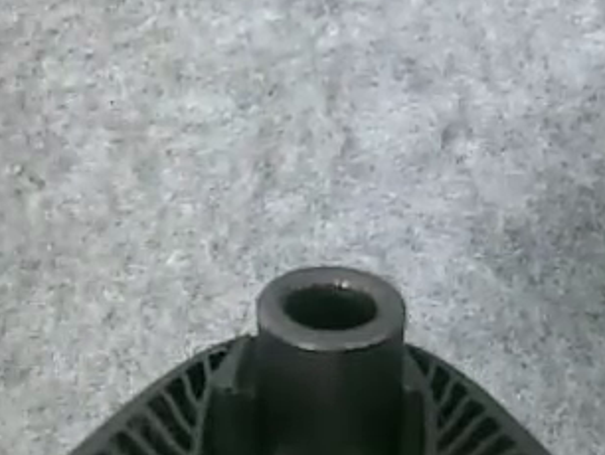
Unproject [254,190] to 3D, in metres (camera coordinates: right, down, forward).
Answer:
(-0.013, -0.010, 0.250)

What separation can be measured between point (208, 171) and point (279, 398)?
146 mm

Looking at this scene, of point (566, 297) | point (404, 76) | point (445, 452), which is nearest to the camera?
point (445, 452)

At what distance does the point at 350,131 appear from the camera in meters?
0.24

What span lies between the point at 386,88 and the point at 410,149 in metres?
0.02

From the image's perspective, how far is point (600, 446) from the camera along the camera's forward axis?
199 millimetres

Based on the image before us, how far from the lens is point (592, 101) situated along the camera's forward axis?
0.735 feet

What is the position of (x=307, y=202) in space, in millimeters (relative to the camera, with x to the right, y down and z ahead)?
(1, -7, 243)

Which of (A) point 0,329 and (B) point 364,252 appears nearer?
(B) point 364,252

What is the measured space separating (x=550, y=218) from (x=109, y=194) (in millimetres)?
127

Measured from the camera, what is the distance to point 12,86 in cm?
29.1

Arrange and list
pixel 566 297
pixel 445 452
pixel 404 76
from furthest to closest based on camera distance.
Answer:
pixel 404 76
pixel 566 297
pixel 445 452

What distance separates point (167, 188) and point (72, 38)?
66mm

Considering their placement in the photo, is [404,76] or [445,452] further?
[404,76]

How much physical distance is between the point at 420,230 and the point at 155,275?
76 mm

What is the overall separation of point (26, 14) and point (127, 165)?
7.1 cm

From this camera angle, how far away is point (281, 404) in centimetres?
11.8

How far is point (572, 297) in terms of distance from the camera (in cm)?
21.1

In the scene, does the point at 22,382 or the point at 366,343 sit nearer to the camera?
the point at 366,343

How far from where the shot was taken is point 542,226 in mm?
219

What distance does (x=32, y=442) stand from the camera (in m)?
0.25

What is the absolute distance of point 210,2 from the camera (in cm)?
27.5

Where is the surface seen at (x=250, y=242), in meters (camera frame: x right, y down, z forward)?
(-0.014, 0.004, 0.245)
